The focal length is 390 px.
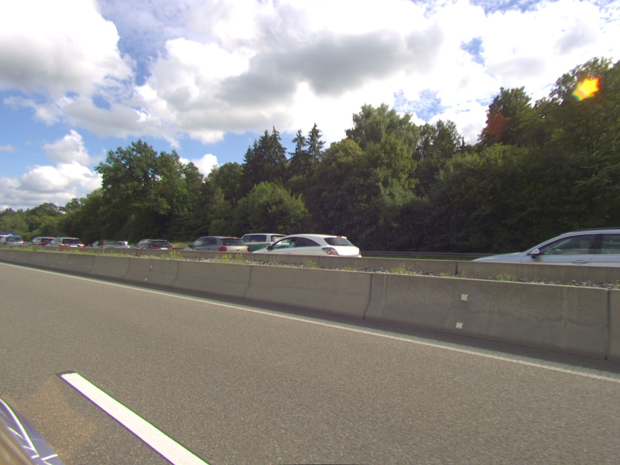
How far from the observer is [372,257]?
8.41 metres

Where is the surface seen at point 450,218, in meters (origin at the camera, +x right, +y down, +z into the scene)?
(12.68, -1.22, 34.37)

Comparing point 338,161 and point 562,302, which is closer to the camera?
point 562,302

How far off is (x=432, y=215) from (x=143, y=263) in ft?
93.1

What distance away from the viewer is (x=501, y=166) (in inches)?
1195

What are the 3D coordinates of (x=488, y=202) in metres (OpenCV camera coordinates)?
(17.24, -2.79, 36.65)

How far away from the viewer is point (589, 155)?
1040 inches

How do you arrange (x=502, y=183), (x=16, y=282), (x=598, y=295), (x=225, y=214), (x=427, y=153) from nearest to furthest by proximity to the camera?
(x=598, y=295)
(x=16, y=282)
(x=502, y=183)
(x=427, y=153)
(x=225, y=214)

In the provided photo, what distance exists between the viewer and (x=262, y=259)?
1098 centimetres

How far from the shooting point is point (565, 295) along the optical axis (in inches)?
191

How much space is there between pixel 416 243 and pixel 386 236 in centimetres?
345

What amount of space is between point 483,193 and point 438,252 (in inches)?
272

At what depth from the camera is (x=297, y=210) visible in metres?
50.0

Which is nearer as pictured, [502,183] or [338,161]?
[502,183]

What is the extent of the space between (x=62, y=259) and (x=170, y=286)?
11.2 meters

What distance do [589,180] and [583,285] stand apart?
29707mm

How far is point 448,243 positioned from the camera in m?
34.9

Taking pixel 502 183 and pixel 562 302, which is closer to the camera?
pixel 562 302

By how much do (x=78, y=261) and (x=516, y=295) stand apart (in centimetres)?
1839

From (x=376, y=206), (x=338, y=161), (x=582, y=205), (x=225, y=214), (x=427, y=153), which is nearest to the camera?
(x=582, y=205)

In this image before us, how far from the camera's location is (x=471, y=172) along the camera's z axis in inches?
1311

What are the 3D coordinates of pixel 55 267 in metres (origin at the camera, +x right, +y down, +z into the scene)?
(-12.76, 1.70, 19.92)

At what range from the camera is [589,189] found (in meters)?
26.8
